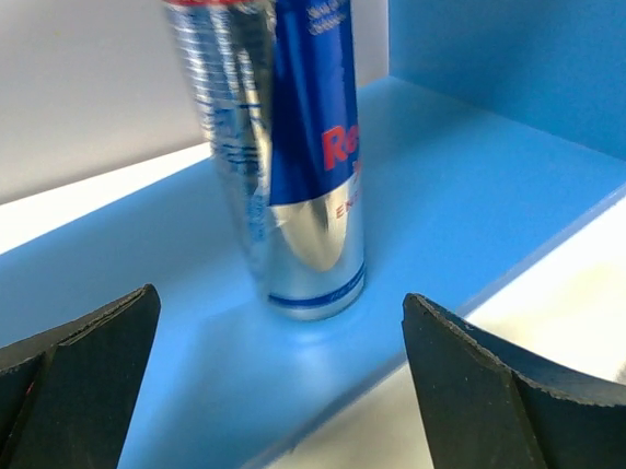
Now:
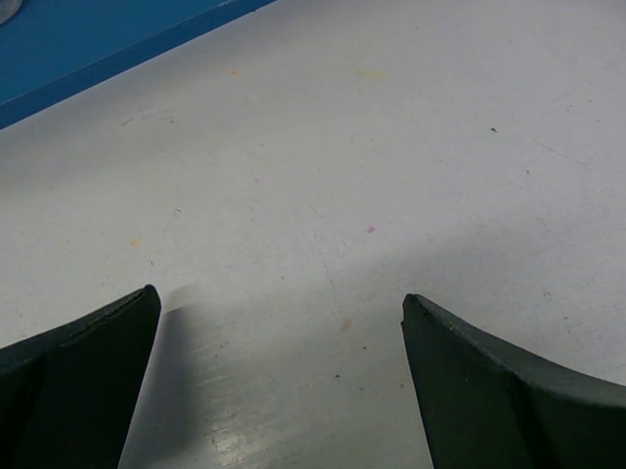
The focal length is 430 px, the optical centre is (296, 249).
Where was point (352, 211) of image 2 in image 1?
out of view
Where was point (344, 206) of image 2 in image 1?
out of view
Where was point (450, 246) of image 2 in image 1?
out of view
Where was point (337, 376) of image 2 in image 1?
out of view
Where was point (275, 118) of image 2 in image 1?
out of view
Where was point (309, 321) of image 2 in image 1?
out of view
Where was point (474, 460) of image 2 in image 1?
on the gripper
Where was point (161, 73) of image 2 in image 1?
out of view
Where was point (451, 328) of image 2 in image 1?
on the gripper
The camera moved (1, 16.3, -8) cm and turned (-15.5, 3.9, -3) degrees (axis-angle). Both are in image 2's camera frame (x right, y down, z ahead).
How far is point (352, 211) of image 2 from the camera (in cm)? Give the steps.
Same point in image 1: out of view, so can't triangulate
Depth by eye ~ 17.8 cm
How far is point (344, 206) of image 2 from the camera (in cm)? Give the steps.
Same point in image 1: out of view, so can't triangulate
Depth by eye ~ 18.0 cm
